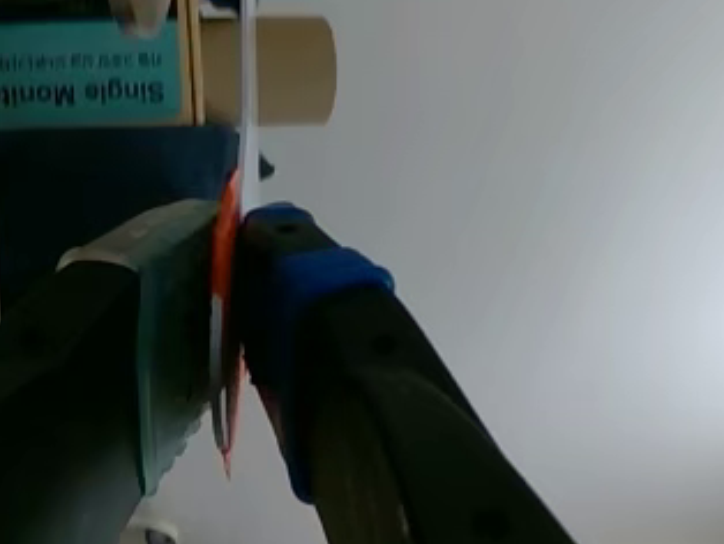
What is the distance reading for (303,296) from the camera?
0.099 metres

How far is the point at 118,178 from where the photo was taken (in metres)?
0.555

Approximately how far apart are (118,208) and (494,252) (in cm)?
101.9

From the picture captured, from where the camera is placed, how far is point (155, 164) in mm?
562

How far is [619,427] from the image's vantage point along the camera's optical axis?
197.9 cm

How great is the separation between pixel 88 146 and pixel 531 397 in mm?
1458

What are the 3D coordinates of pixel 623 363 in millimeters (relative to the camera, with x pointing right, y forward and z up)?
(506, 1789, -175)

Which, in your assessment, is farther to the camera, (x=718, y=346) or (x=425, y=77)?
(x=718, y=346)

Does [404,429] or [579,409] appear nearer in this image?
[404,429]

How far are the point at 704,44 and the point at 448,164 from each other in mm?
386

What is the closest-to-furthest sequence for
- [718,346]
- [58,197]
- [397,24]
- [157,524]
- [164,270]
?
[164,270] → [58,197] → [397,24] → [718,346] → [157,524]

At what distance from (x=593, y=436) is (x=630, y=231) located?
0.680 metres

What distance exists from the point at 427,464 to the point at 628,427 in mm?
2014

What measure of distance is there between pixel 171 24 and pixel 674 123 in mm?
935

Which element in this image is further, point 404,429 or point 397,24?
point 397,24

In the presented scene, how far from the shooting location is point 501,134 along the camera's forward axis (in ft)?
4.292

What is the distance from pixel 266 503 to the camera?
2184mm

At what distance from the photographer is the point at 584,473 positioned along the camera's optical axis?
214.0 centimetres

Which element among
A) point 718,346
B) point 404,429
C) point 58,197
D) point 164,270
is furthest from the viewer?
point 718,346

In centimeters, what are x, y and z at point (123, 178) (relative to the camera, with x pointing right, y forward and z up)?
(-15.0, 55.6, 5.9)

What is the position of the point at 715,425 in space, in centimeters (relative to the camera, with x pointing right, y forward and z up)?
(75.7, 199.1, -32.7)

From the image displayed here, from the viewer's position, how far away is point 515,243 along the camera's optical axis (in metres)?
1.493

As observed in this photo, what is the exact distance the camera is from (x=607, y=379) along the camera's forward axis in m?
1.826
